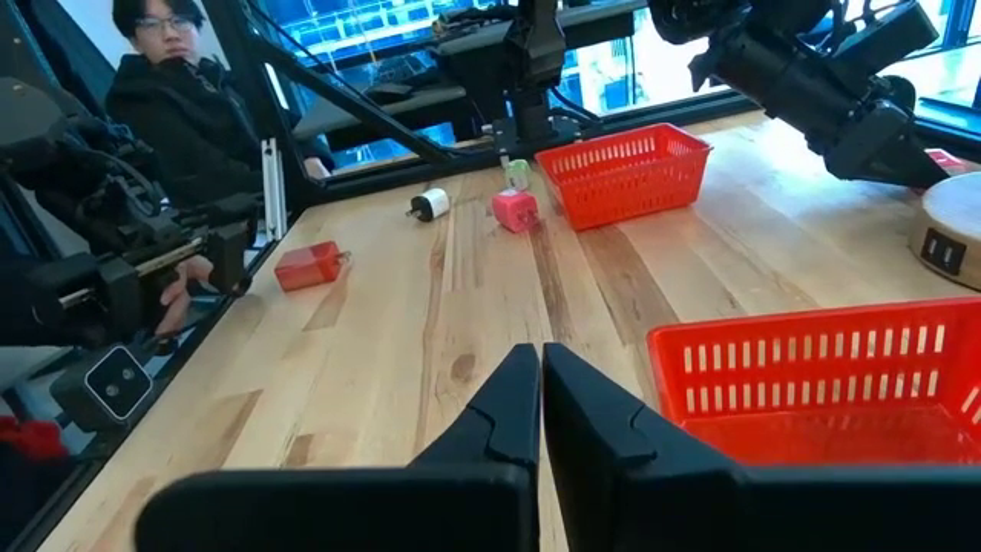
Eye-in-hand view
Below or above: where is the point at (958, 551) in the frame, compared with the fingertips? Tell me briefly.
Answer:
In the frame, the point at (958, 551) is below the fingertips.
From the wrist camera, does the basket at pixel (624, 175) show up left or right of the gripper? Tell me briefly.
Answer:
From what I can see, right.
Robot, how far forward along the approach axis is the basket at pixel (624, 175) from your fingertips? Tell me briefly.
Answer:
Looks like 14.5 inches.
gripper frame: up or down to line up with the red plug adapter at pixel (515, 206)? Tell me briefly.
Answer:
You'd move down.
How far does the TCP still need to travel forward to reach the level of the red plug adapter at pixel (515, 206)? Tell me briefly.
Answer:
Approximately 15.9 inches.
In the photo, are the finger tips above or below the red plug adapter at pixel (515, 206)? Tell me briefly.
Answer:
In the photo, the finger tips are below the red plug adapter at pixel (515, 206).
